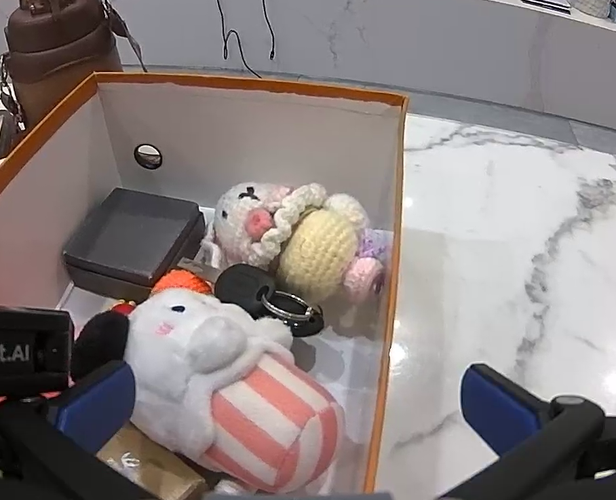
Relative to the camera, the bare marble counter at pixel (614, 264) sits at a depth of 35.5 centimeters.
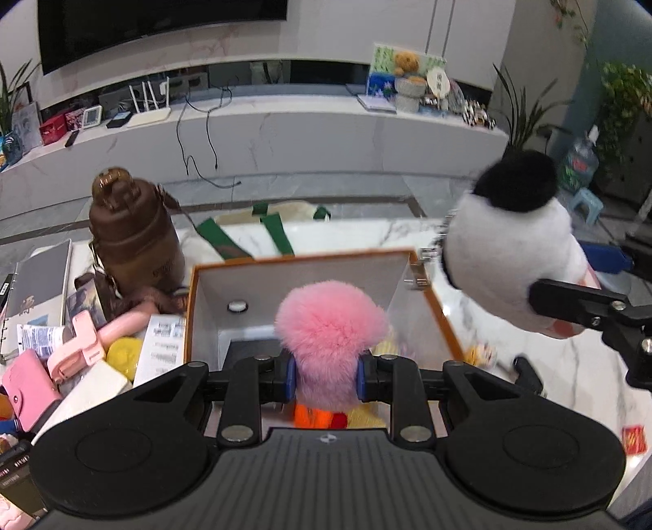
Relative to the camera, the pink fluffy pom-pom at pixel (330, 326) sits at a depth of 12.2 centimeters.
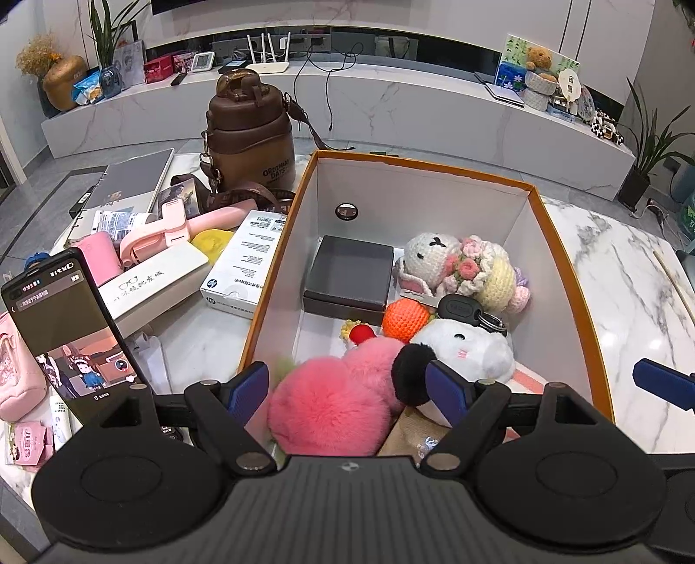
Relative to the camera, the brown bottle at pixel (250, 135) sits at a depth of 31.2 centimeters.
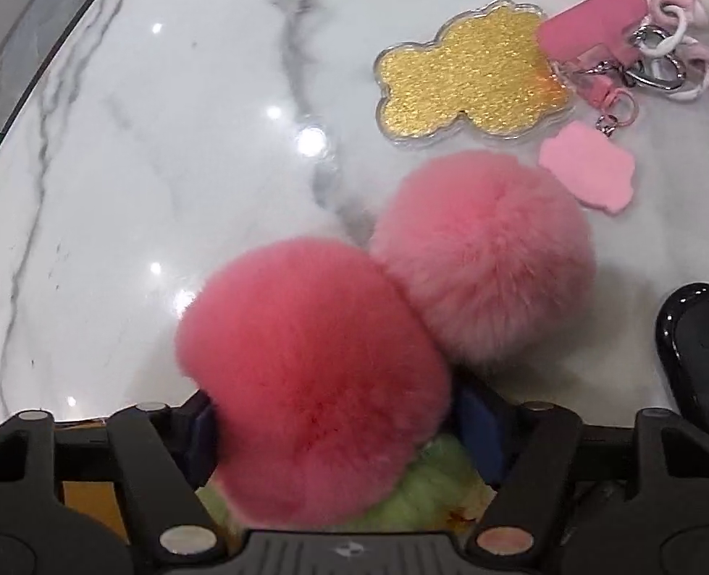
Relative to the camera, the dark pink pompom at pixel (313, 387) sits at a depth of 11.7 centimeters.
